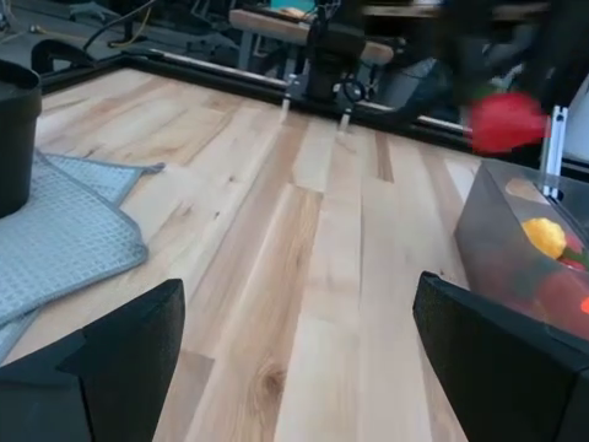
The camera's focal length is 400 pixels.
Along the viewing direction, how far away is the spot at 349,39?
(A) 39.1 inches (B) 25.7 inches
B
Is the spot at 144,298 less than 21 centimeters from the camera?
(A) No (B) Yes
B
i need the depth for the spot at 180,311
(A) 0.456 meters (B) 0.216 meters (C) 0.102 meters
C
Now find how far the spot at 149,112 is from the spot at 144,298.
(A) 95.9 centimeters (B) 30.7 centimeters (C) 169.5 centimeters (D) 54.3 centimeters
D
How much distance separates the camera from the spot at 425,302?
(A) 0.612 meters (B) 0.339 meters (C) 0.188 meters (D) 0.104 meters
D
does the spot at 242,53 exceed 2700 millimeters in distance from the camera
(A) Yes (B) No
B
